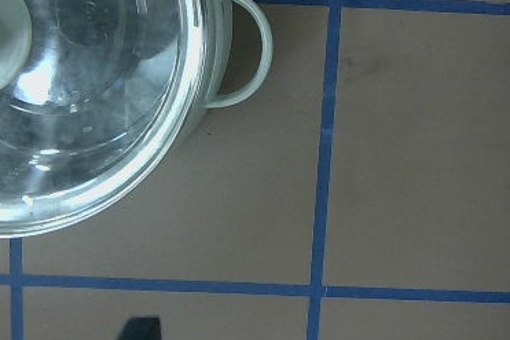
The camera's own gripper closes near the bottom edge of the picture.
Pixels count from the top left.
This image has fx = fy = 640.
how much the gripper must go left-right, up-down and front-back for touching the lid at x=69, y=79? left: 15.4cm, then up: 4.5cm, then forward: 22.8cm
